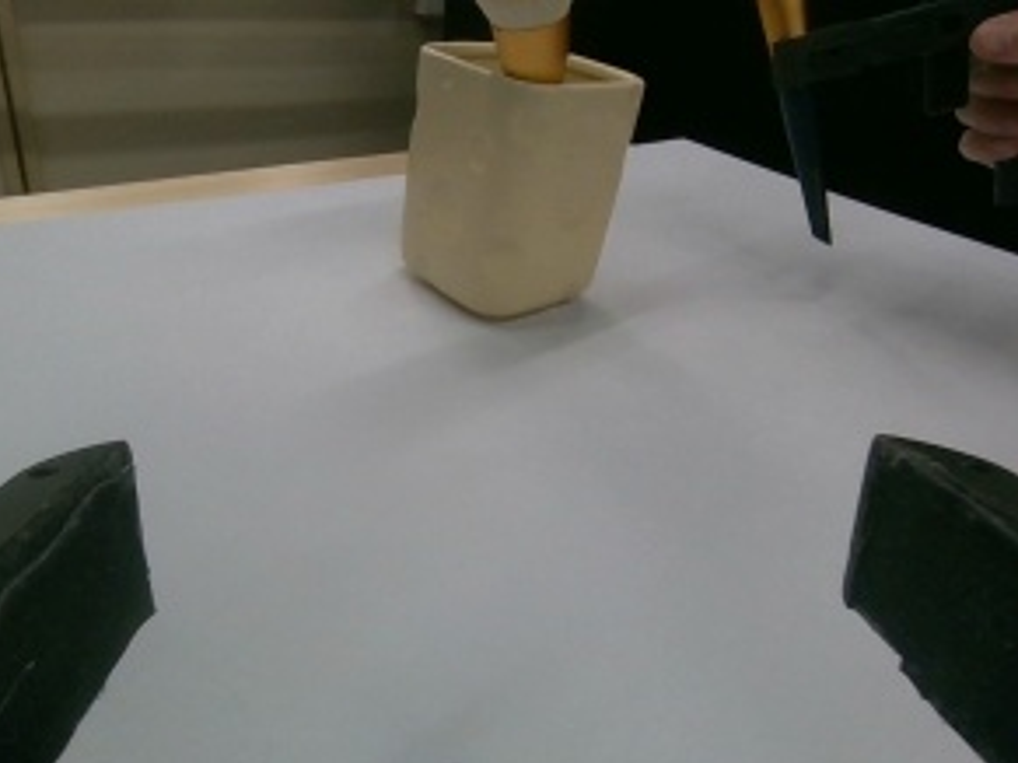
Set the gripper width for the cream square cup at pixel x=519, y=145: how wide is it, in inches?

3.8 inches

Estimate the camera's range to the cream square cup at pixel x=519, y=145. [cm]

31.0 centimetres

